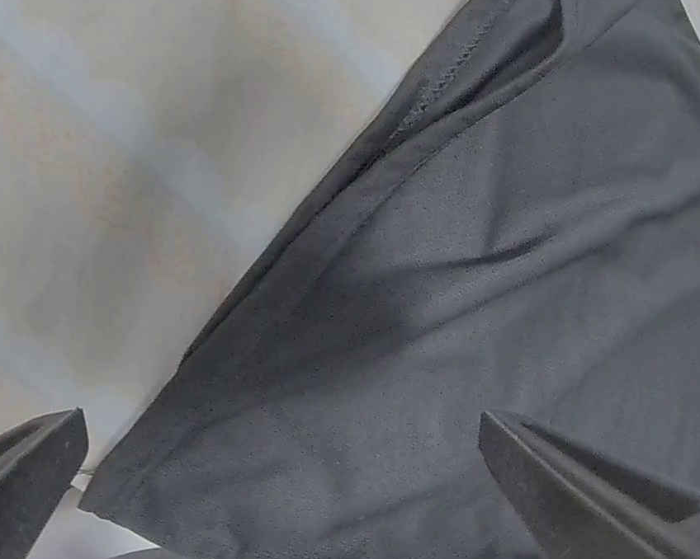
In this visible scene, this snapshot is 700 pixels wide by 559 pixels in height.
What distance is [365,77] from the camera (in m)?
0.142

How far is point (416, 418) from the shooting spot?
16.2 cm

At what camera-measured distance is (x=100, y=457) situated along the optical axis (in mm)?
124

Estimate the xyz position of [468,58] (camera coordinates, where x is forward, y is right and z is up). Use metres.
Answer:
(0.151, 0.048, 0.083)

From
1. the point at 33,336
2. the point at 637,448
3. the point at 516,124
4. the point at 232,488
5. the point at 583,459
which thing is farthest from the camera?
the point at 637,448

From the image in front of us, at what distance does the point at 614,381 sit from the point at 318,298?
193 mm

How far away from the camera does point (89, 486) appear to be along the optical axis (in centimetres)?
12.2

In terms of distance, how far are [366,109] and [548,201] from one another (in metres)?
0.092

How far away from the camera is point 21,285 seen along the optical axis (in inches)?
4.06

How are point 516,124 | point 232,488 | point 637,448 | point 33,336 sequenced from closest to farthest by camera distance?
point 33,336
point 232,488
point 516,124
point 637,448

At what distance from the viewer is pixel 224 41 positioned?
0.118 metres

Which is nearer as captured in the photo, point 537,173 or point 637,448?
point 537,173

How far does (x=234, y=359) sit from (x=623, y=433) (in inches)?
9.82

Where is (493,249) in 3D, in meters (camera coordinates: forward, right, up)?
(0.168, 0.057, 0.011)

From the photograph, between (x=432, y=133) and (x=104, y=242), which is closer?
(x=104, y=242)

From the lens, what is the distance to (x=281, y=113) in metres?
0.131

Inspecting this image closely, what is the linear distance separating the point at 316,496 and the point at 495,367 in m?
0.086

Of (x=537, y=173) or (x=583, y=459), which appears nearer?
(x=583, y=459)

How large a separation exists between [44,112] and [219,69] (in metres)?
0.056

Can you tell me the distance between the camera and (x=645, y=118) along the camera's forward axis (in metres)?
0.215

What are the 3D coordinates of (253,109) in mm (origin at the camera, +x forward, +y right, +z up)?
(126, -30, 54)

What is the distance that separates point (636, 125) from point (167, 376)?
25.9 centimetres

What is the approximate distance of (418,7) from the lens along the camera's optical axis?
148mm
